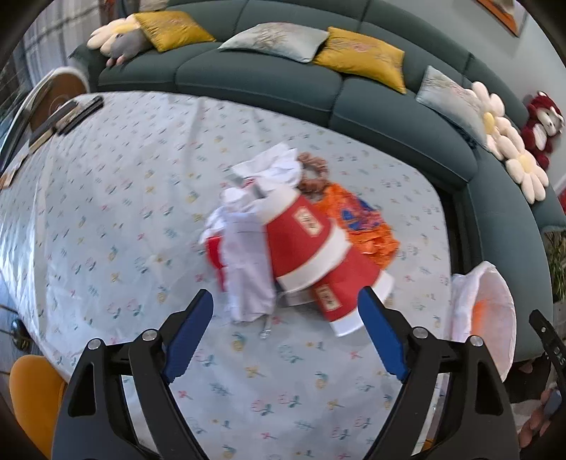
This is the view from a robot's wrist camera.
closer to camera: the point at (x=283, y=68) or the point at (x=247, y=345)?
The point at (x=247, y=345)

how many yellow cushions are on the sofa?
two yellow cushions

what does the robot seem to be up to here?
it looks like it's clearing a pile of wrappers and packaging off the table, maybe into the lined bin nearby.

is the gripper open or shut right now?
it's open, with a wide gap between its two black fingers.

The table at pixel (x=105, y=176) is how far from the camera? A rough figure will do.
273 millimeters

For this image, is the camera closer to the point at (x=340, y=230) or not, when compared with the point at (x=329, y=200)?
Yes

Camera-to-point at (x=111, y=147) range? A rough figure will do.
307 millimeters

